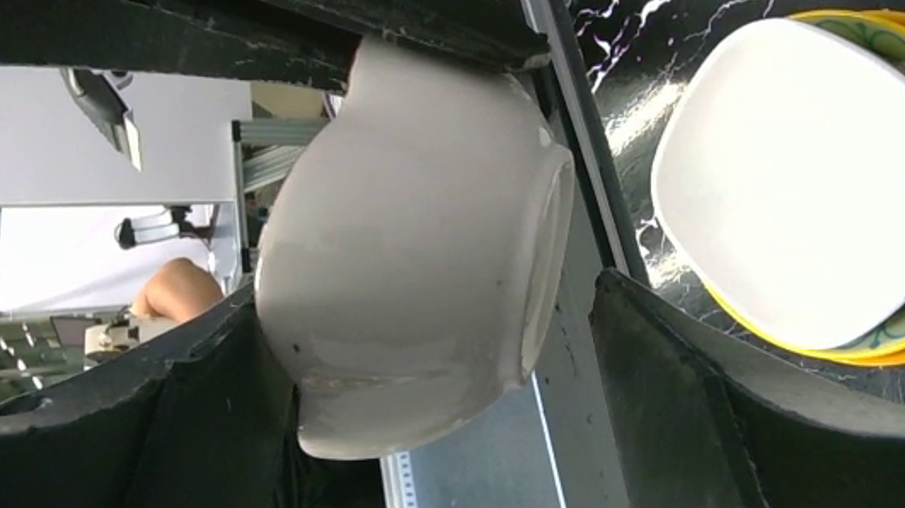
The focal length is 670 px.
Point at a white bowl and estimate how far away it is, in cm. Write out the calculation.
Pixel: (817, 178)
Opposite edges: (721, 293), (895, 70)
Size in pixels = √((895 - 721)² + (293 - 70)²) = 283 px
Actual size ≈ 9.9 cm
Depth = focal length × actual size / size in pixels = 670 × 9.9 / 283 = 23.4 cm
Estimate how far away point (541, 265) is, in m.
0.123
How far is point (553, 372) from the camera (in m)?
0.530
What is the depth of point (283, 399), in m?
0.128
